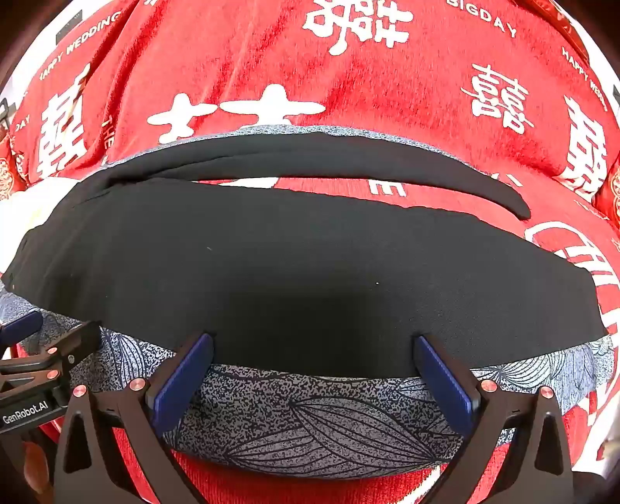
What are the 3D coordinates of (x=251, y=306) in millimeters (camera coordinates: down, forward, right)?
(20, 115, -30)

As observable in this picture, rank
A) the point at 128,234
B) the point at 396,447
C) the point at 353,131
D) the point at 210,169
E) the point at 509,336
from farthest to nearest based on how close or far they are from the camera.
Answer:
1. the point at 353,131
2. the point at 210,169
3. the point at 128,234
4. the point at 509,336
5. the point at 396,447

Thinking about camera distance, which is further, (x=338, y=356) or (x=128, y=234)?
(x=128, y=234)

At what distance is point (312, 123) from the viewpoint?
1.116ft

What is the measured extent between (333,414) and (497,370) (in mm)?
90

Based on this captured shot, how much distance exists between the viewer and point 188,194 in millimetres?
167

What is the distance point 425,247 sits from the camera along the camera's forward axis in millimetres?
135

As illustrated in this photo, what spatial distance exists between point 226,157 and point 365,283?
0.558 ft

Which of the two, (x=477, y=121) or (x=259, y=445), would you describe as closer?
(x=259, y=445)

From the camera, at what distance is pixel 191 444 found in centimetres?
7.4

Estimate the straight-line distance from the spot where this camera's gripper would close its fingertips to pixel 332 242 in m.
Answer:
0.05

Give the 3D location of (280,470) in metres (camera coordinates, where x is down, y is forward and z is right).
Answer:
(0.085, 0.072, -0.013)

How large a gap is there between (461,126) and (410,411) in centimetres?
47.8

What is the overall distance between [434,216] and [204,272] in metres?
0.15

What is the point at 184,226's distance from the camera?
0.15 m

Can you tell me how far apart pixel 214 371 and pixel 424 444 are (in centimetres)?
10.1

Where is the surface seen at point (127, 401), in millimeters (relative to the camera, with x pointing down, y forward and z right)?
(44, 51, -60)

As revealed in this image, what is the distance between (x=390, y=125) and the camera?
34.5 centimetres

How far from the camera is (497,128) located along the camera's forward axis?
1.049ft

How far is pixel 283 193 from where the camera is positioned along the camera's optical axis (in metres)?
0.16

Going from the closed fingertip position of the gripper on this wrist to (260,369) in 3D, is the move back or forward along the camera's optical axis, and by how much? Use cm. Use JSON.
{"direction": "back", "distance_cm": 3.2}

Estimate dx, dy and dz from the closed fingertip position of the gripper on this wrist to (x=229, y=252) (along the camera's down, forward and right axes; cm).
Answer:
(-4.4, 0.5, -4.9)

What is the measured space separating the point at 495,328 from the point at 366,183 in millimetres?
158

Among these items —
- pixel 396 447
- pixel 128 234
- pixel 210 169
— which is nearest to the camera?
pixel 396 447

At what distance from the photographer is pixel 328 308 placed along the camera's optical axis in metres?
0.11

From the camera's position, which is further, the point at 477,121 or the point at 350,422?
the point at 477,121

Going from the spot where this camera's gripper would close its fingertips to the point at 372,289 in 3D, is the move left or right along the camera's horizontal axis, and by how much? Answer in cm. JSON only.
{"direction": "right", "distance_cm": 3.0}
